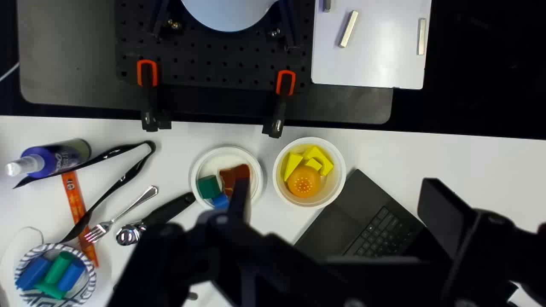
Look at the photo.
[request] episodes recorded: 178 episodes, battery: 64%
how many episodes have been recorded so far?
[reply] 178 episodes have been recorded so far.
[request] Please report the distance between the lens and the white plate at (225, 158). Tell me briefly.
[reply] Seen from the camera, the white plate at (225, 158) lies at a depth of 67 cm.
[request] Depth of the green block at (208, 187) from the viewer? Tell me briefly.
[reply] The estimated depth of the green block at (208, 187) from the camera is 65 cm.
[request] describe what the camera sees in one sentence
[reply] A white table holds dishes with colorful blocks, some utensils, a bottle and a dark laptop, with black robot hardware in the foreground and a dark perforated plate with orange-tipped clamps at the top.
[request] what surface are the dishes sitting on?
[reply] A white tabletop.
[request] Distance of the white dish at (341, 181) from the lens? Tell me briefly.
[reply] The white dish at (341, 181) is at a depth of 64 cm.
